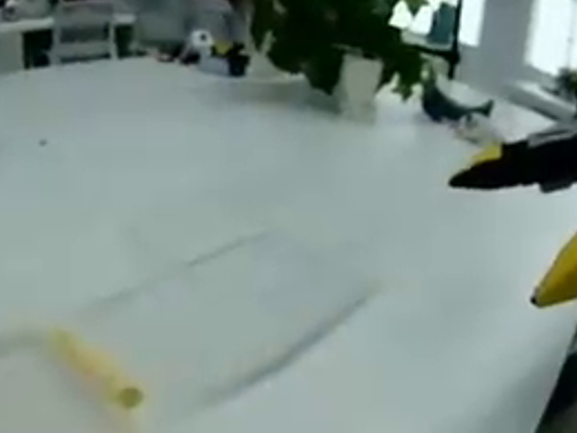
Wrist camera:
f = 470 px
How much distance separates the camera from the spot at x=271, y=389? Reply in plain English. About 25.0 cm.
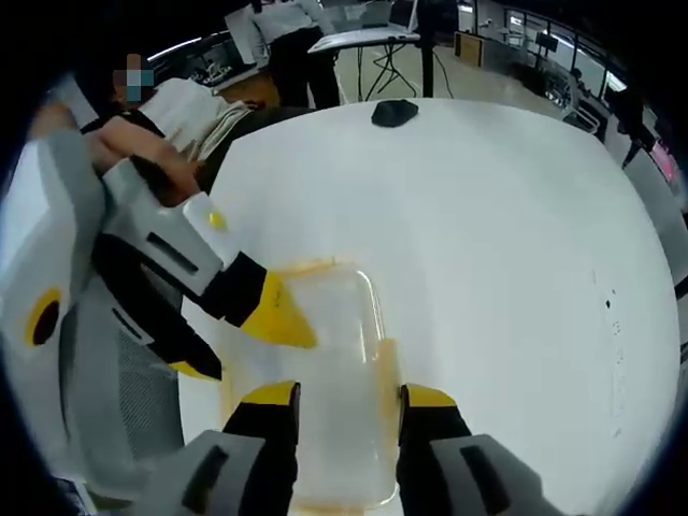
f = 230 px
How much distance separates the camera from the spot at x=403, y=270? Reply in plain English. About 22.1 cm.
